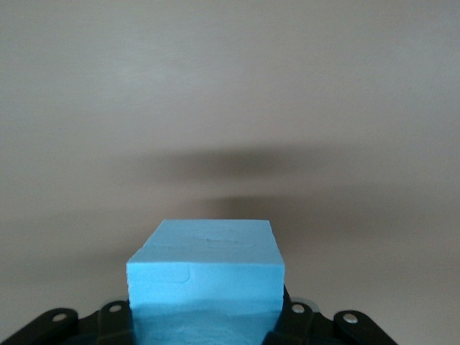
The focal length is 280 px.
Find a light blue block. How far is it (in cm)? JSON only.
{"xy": [206, 277], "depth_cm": 10.8}
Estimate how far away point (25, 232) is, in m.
0.261
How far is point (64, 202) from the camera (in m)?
0.259
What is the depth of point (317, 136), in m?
0.267
